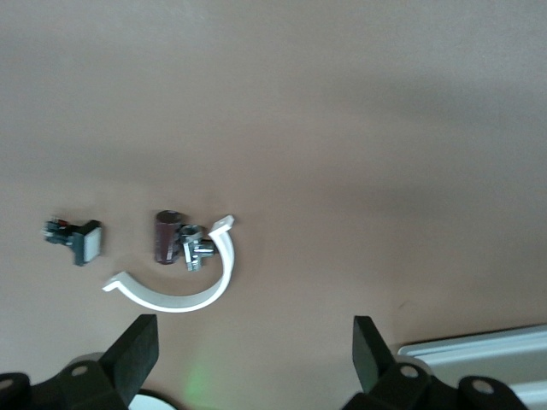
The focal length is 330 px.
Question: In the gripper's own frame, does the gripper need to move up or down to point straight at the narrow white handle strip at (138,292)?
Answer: It's down in the gripper's frame.

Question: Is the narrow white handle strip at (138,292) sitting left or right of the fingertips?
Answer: My answer: left.

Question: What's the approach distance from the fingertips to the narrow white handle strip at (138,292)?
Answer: Something like 27.1 cm.

